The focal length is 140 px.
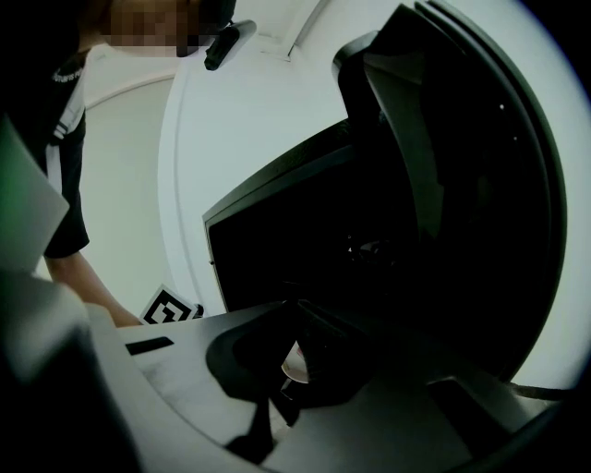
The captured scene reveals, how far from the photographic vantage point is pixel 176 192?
504mm

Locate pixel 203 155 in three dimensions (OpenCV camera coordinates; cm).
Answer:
(-44.5, -38.0, 54.0)

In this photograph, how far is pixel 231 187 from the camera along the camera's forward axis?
60.1 centimetres

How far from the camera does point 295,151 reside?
8.9 centimetres

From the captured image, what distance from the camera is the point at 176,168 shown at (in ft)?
1.627

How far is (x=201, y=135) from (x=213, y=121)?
105 mm

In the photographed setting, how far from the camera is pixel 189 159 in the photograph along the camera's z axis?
516mm

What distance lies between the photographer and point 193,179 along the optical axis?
530mm

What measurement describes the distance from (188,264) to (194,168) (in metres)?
0.444

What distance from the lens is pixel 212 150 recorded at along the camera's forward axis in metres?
0.556

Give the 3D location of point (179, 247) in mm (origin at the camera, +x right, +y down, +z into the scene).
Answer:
(-524, 54, 515)

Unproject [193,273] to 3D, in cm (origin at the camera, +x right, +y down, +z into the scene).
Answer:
(-46.9, 17.7, 53.7)

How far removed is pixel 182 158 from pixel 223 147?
20.5cm

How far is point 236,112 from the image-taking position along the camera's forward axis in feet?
1.919

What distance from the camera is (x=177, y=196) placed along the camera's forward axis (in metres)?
0.507
